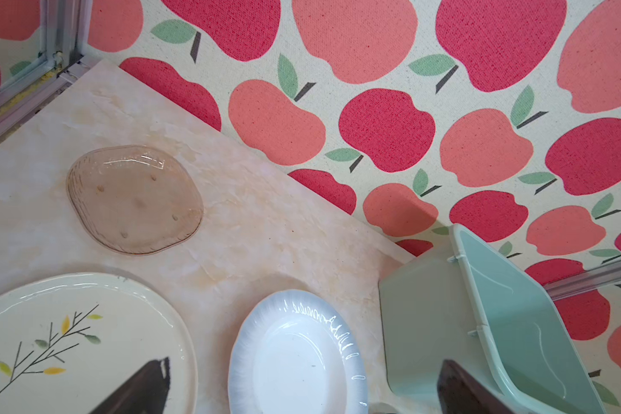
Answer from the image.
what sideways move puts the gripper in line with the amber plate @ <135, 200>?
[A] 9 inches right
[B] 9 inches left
B
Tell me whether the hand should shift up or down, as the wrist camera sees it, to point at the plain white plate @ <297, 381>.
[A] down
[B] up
A
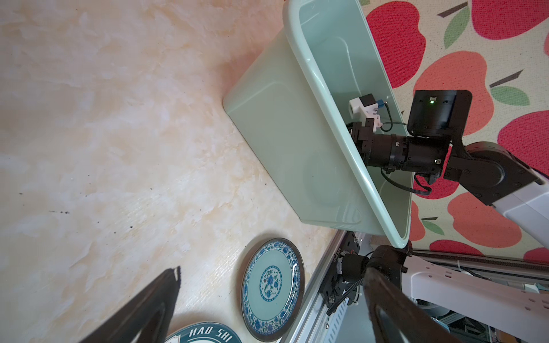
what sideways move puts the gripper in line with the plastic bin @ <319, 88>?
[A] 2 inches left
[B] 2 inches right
B
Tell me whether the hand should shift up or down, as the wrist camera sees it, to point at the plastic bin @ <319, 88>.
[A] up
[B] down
A
